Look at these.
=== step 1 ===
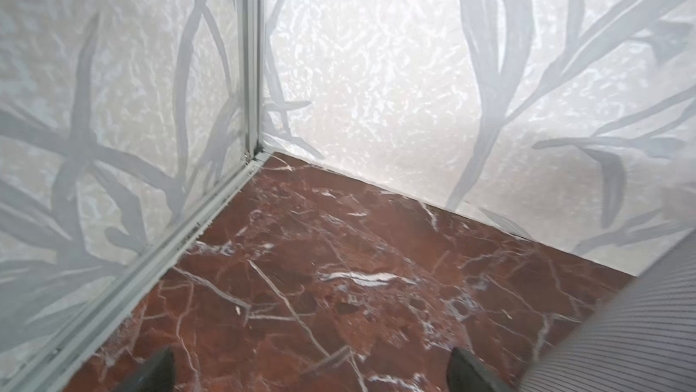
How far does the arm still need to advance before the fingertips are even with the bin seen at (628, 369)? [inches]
About 2.1 inches
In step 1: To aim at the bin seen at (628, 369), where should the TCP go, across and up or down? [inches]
8.0 inches right and 3.1 inches down
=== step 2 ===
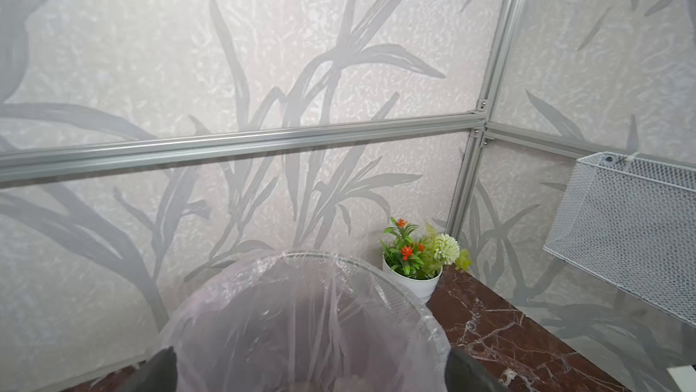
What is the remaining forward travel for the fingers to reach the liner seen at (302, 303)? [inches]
About 9.5 inches
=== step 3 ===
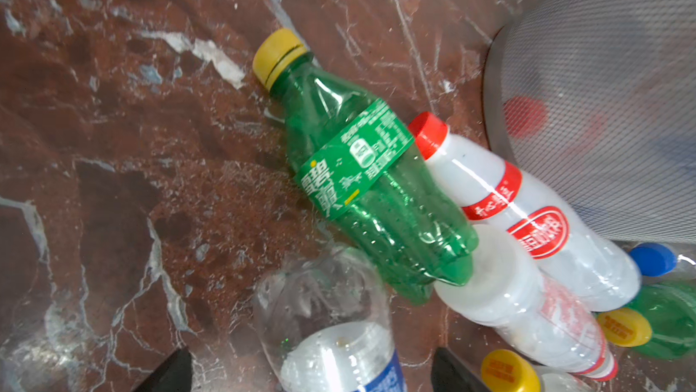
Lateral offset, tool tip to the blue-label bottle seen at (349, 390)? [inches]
0.6 inches right
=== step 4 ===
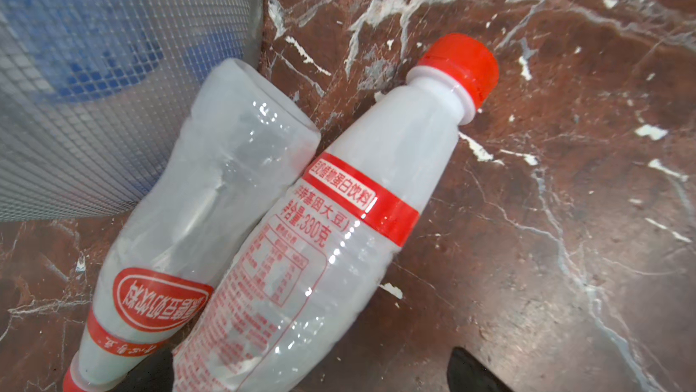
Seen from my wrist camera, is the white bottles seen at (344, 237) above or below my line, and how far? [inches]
1.4 inches up
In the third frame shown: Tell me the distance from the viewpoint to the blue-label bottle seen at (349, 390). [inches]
About 4.1 inches
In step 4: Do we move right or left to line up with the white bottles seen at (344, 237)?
Right
